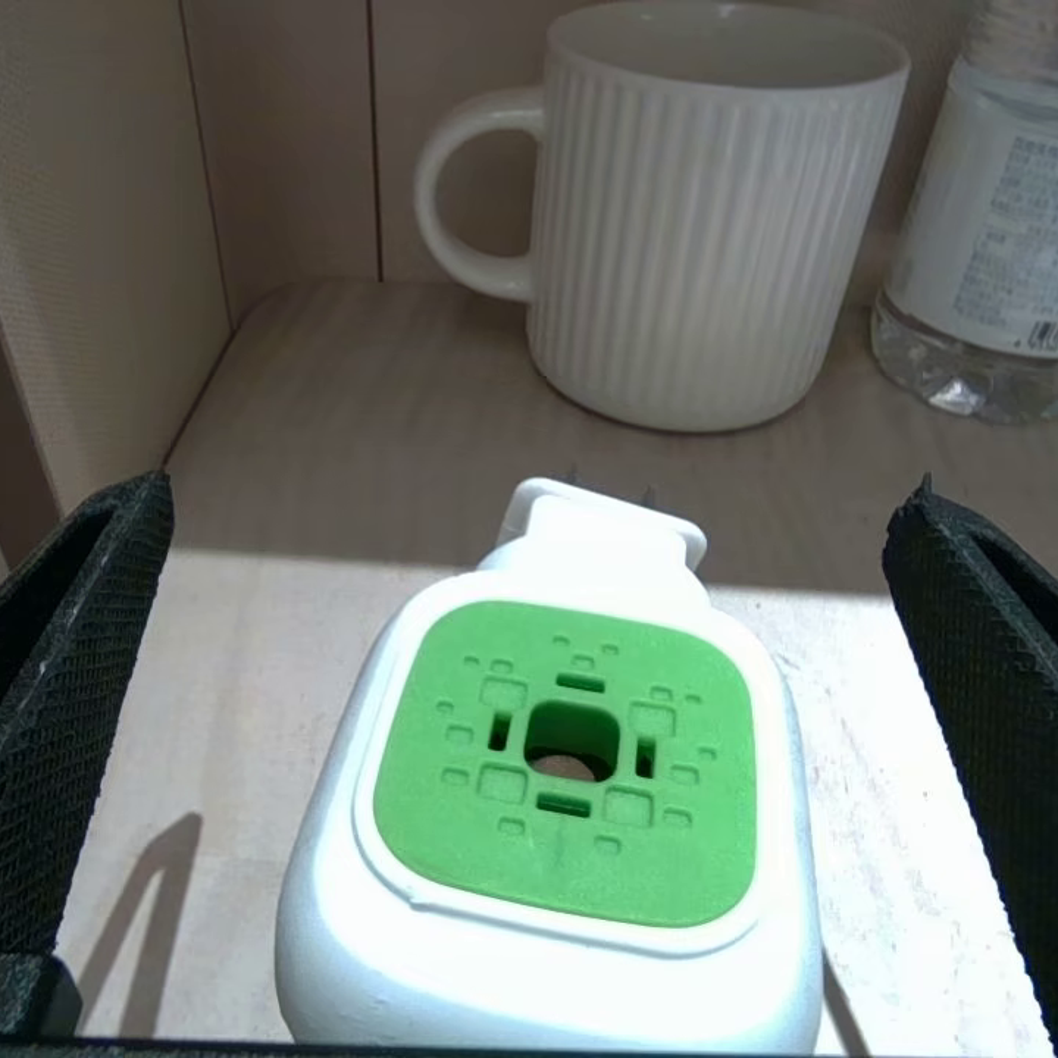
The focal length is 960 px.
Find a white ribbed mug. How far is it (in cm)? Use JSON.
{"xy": [710, 108], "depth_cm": 22.7}
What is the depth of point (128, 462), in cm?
24.4
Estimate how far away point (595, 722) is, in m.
0.090
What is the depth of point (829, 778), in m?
0.189
